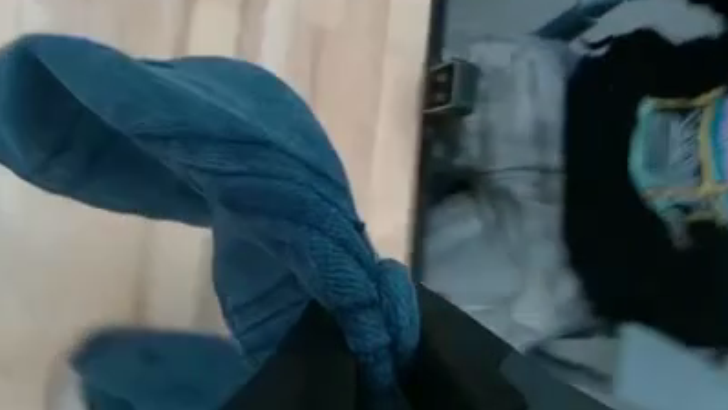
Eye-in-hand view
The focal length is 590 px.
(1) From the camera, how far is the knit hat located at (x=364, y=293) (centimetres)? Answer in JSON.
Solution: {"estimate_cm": 9}
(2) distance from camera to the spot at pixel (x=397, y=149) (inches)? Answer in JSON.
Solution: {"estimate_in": 22}
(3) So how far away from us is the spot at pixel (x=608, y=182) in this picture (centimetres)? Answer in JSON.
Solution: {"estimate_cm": 84}
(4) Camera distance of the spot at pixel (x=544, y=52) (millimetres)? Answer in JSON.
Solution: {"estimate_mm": 915}
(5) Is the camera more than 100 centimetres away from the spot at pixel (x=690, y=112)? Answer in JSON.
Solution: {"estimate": false}
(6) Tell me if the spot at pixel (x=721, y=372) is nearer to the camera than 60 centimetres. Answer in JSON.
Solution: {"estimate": false}
